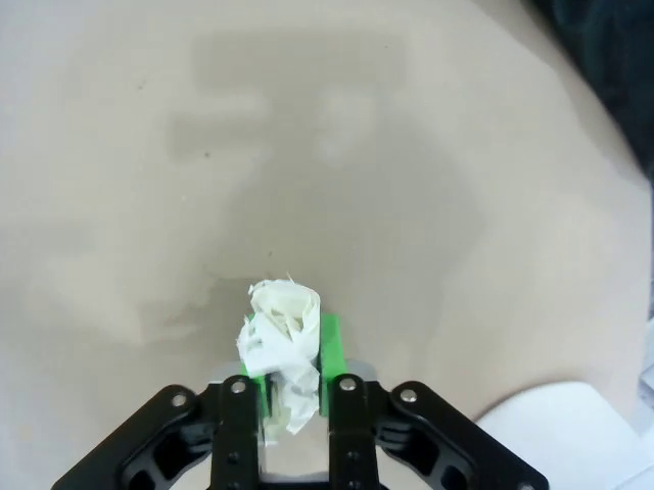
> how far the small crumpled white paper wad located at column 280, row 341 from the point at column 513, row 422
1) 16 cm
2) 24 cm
1) 16 cm
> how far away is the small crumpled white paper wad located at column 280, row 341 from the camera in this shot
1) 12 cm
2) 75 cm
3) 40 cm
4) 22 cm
1) 12 cm
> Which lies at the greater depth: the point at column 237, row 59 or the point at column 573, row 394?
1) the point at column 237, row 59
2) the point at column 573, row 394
2) the point at column 573, row 394
